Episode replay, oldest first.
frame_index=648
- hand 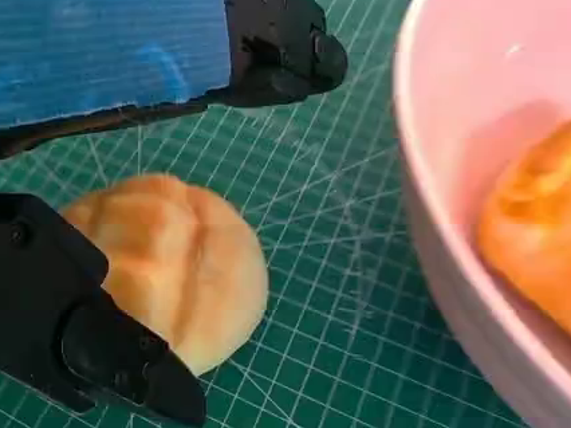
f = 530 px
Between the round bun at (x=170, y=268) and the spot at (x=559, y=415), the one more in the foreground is the spot at (x=559, y=415).
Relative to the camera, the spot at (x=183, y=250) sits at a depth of 154 mm.
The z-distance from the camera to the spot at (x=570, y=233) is 160 mm.
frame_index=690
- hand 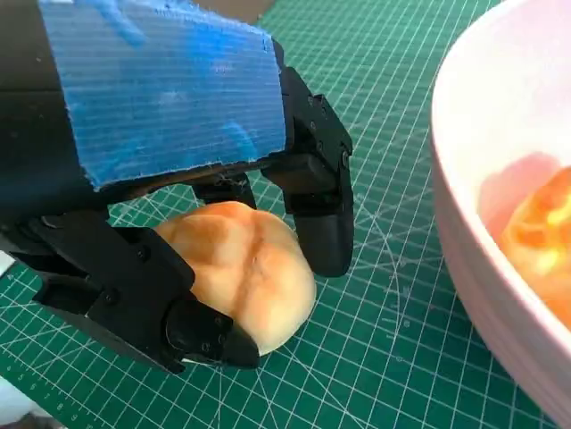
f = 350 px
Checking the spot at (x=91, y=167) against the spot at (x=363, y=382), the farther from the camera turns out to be the spot at (x=363, y=382).
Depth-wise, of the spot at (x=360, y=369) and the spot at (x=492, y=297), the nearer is the spot at (x=492, y=297).
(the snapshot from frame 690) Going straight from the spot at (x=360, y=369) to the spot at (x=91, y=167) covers 136 mm.
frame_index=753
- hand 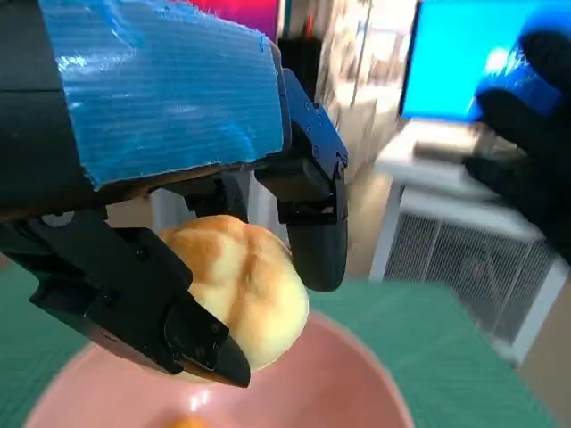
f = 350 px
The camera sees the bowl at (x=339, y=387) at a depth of 249 mm.
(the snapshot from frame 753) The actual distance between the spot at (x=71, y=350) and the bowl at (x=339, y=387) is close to 239 mm.
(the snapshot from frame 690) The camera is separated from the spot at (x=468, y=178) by 152 mm.
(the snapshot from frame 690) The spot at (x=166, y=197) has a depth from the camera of 222 mm.
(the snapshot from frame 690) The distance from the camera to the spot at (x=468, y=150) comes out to 147 mm.
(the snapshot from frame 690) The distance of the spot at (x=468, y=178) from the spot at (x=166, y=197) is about 170 mm.
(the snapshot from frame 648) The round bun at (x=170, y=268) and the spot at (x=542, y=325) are 119 mm apart.
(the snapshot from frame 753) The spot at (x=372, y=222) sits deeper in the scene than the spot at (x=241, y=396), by 1852 mm.
